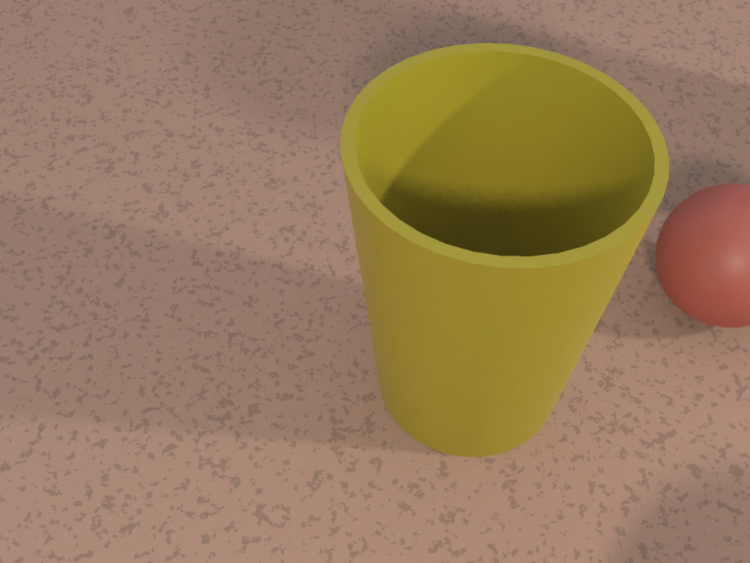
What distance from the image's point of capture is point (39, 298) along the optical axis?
304 millimetres

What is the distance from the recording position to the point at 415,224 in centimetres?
27.0

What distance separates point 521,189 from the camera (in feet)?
0.874

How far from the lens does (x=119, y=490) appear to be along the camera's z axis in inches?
10.42

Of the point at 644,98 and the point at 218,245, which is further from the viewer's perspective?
the point at 644,98

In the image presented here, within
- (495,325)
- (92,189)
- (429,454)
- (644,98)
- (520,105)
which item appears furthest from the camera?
(644,98)

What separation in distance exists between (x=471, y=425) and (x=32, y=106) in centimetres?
19.8

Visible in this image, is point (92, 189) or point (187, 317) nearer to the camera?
point (187, 317)

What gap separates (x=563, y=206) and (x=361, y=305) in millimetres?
72

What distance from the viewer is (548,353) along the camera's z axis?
0.232 m

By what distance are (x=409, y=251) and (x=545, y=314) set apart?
32 millimetres

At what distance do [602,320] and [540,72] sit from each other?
3.51 inches

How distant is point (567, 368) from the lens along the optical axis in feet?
0.816

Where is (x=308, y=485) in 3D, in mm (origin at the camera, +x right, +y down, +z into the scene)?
(-17, 52, 267)

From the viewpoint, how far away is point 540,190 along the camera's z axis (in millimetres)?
264

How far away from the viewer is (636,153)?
0.230 metres

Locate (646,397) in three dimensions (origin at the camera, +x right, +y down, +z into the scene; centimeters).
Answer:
(7.4, 3.2, 28.6)
